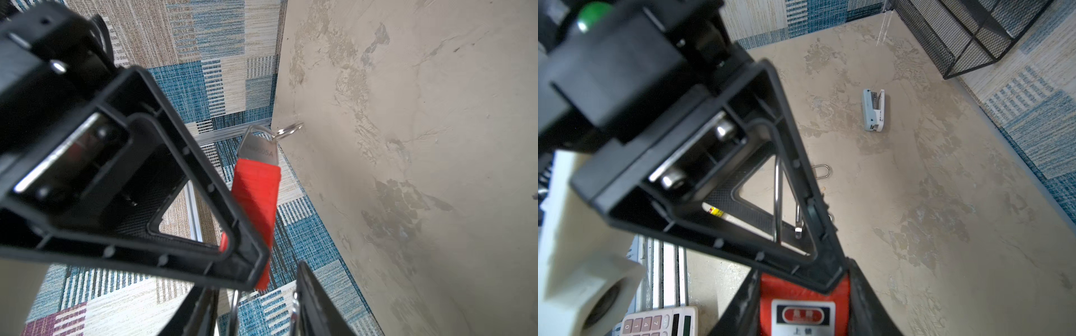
Is the key at <256, 203> higher or lower than the gripper's aim point in the wrist camera, and by what distance? Up by 3.8 cm
